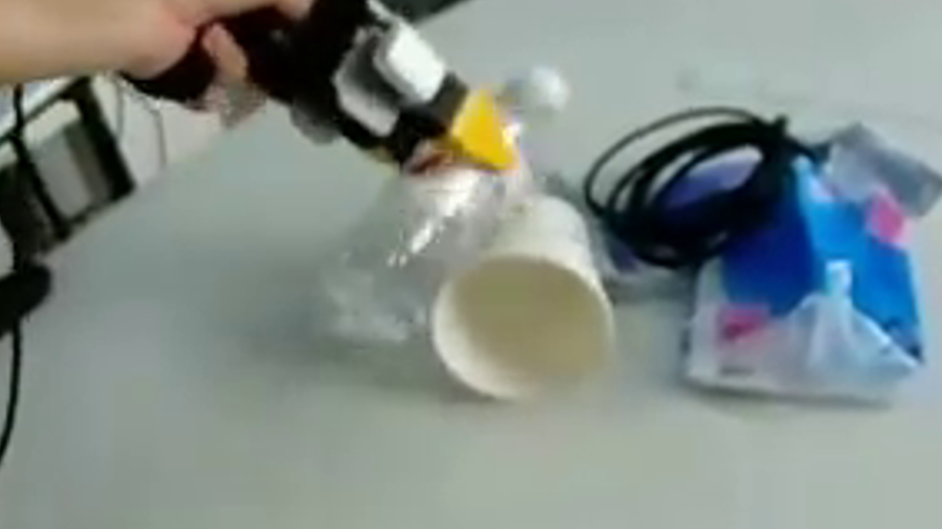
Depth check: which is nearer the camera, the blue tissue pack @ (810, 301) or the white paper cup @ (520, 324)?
The blue tissue pack
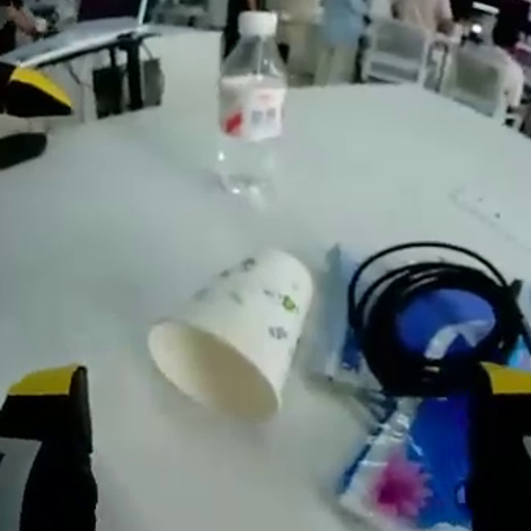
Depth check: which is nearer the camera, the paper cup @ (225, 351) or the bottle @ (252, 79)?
The paper cup
